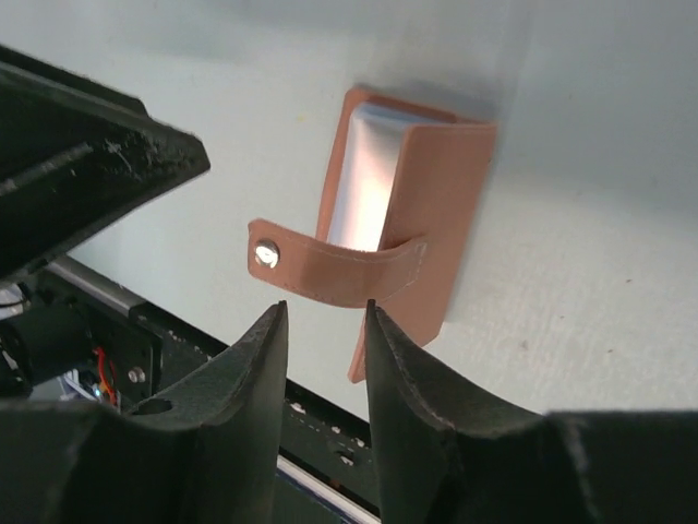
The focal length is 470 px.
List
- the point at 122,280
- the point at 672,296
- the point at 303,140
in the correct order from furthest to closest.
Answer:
the point at 122,280, the point at 303,140, the point at 672,296

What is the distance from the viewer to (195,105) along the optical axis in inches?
11.94

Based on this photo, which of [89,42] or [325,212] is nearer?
[325,212]

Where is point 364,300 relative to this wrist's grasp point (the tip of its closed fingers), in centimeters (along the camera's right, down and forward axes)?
(1.3, -0.3, 1.9)

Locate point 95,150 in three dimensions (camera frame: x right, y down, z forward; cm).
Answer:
(-7.6, -3.4, 13.7)

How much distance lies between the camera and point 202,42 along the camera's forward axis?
289 mm

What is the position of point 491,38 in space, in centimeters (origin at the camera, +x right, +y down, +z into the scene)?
(6.3, -9.9, 20.9)

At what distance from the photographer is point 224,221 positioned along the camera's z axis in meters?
0.312

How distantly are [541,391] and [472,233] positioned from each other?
3.32 inches

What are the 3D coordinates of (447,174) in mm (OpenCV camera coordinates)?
(41, -36, 197)

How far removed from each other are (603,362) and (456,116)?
0.131 meters

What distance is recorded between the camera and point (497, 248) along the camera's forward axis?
8.96 inches

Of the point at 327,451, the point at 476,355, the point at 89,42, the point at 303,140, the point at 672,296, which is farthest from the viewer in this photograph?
the point at 89,42

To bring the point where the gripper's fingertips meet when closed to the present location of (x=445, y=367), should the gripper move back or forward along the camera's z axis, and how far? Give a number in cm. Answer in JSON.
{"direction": "back", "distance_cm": 5.2}

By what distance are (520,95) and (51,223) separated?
19.0cm

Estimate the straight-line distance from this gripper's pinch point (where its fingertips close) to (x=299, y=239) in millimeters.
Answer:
26

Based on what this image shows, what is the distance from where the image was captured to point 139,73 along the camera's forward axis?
0.323m

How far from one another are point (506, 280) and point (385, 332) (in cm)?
13.1

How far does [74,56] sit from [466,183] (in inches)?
12.81

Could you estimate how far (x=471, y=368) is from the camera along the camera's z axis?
0.815 ft

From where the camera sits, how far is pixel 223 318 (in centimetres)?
33.4

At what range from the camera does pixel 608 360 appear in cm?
21.5

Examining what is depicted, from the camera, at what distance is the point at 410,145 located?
6.70 inches

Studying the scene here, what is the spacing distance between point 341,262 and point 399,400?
8.0 cm

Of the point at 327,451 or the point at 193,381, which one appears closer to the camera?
the point at 193,381

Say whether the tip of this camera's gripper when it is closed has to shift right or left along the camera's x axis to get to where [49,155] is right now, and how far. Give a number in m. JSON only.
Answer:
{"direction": "left", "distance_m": 0.078}

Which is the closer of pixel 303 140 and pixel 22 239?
pixel 22 239
